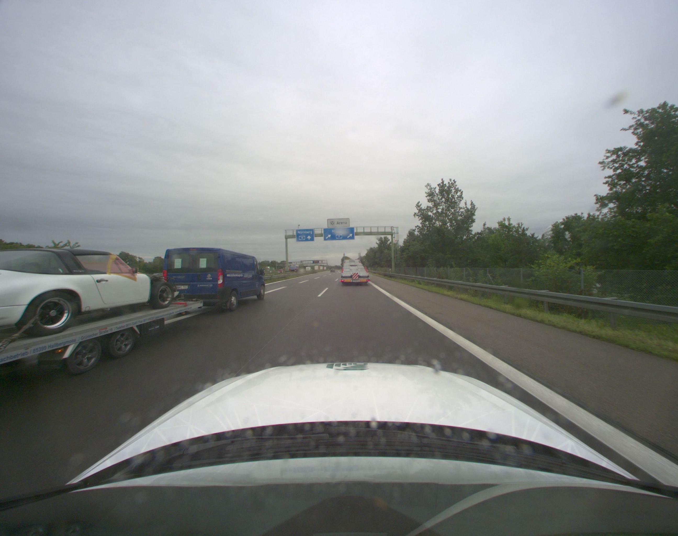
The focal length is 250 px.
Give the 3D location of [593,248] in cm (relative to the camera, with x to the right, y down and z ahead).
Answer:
(1215, -88, 1234)

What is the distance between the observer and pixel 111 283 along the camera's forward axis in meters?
4.90

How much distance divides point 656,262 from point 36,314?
20.2 metres

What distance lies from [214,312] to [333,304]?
4.46 metres

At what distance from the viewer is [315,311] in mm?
9000

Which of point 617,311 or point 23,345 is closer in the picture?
point 23,345

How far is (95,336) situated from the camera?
3.98 m

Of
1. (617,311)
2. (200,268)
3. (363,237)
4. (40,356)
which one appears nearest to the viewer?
(40,356)

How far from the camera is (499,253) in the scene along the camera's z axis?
26.2 m

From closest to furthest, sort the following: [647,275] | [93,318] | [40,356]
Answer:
[40,356], [93,318], [647,275]

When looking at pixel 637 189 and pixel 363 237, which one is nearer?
pixel 637 189

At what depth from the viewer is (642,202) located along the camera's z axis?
13.1 metres

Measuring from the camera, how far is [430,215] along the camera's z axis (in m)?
29.5

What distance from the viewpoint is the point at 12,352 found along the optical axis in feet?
9.60

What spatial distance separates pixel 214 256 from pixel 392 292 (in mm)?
10171

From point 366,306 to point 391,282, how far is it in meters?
16.6

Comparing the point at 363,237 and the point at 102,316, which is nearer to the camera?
the point at 102,316

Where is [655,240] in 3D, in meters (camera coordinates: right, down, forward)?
(12.36, -1.00, 10.05)

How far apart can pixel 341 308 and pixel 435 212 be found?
82.7ft

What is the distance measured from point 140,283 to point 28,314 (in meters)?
4.07

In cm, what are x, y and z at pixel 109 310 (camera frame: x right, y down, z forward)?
(-424, 79, 459)

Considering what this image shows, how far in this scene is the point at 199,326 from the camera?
269 inches

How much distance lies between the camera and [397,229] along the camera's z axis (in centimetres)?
4522
